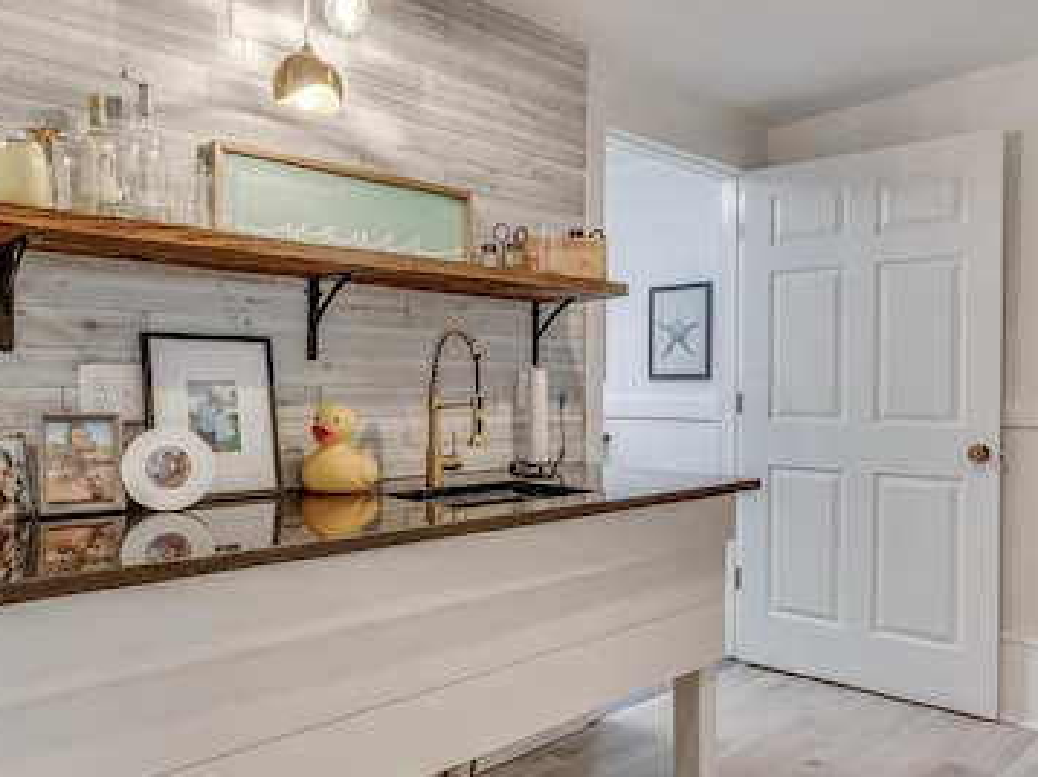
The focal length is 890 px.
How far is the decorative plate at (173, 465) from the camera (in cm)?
168.7
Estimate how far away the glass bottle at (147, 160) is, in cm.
172.6
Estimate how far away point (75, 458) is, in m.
1.67
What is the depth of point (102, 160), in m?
1.67
